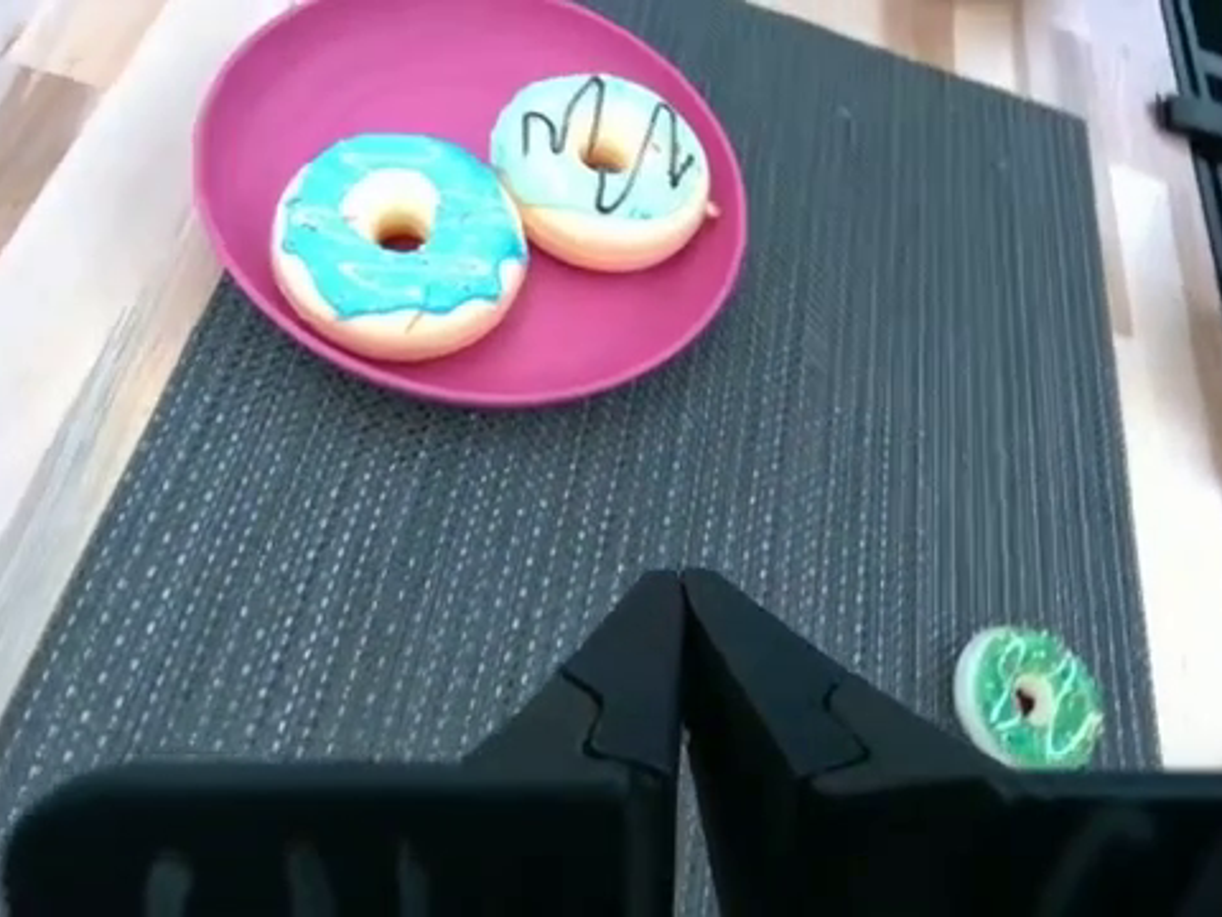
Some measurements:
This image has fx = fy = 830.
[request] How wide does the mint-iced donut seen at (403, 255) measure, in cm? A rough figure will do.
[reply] approximately 8 cm
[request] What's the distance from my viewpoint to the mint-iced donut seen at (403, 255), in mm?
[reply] approximately 264 mm
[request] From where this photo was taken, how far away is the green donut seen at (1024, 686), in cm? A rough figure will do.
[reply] approximately 27 cm
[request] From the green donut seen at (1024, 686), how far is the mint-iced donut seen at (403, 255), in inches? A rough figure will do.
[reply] approximately 10 in
